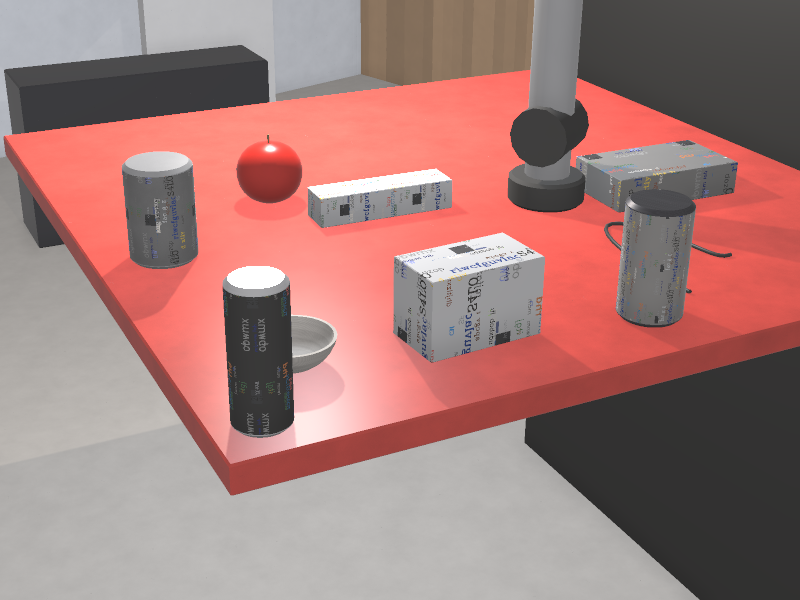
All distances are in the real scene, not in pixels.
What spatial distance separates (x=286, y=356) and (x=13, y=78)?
2475 mm

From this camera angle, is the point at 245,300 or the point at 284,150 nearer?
the point at 245,300

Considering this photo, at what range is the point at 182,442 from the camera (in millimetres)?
2419

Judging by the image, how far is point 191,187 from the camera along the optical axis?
1.292 metres

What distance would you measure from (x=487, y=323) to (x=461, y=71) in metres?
3.551

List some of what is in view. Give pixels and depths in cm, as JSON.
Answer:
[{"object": "can", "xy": [160, 209], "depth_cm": 127.2}]

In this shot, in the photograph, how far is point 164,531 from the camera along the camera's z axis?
2152mm

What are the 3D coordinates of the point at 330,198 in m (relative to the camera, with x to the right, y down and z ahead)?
(-0.080, -0.117, 1.405)

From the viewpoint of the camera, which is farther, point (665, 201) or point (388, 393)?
point (665, 201)

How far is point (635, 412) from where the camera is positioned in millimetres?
2063

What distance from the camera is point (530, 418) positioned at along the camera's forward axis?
239.1cm

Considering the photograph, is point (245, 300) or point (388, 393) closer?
point (245, 300)

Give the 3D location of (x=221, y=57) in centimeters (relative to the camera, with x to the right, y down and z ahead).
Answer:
(-49.9, -67.8, 341.0)

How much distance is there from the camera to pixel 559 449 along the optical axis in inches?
91.06

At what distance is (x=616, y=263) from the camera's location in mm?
1331

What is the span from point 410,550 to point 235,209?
0.867m

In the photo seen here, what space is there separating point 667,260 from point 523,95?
83.3cm

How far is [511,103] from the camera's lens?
1.892 meters
